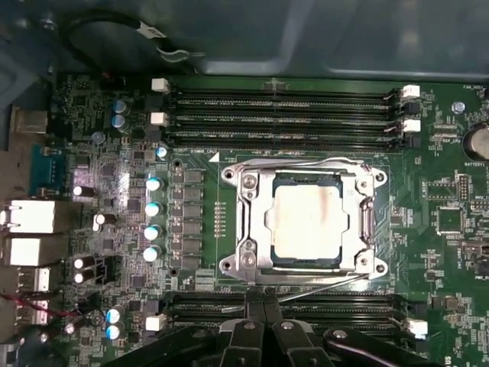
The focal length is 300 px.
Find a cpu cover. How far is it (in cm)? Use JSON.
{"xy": [256, 222], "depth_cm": 18.0}
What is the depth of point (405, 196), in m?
0.189
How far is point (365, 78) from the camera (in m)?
0.191
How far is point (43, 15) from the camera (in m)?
0.132
